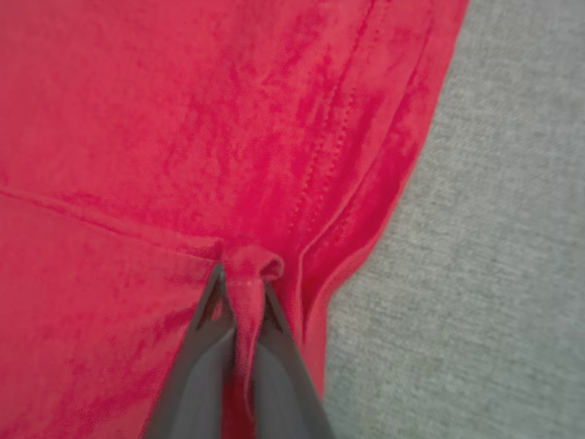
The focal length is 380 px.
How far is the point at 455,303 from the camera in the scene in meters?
0.097

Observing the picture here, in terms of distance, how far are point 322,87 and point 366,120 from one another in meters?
0.016

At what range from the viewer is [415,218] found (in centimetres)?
10.3

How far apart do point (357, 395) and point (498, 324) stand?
0.122 ft

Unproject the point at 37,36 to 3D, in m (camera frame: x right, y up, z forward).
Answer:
(-0.089, 0.065, 0.119)

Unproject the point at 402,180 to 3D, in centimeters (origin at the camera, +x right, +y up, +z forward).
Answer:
(2.8, 1.0, 10.5)

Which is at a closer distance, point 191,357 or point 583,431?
point 191,357

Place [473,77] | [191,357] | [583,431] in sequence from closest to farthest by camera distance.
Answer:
[191,357] → [583,431] → [473,77]

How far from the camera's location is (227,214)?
0.329 feet

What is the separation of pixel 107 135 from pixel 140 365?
0.225 ft

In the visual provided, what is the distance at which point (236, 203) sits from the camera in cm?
10.1

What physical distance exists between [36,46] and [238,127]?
0.081m

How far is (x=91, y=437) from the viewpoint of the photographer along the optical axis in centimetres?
8.4

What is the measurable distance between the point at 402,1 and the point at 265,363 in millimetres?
110

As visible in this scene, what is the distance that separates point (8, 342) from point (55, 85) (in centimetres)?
8.3

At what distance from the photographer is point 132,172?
0.343 ft

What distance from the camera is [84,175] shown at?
0.104 m

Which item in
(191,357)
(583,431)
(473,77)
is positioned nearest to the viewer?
(191,357)

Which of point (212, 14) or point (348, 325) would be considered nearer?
point (348, 325)

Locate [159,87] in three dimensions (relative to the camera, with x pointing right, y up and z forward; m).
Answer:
(-0.041, 0.041, 0.113)

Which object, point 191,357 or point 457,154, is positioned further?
point 457,154

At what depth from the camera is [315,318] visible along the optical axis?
0.093 meters

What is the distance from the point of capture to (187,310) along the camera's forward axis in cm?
9.3
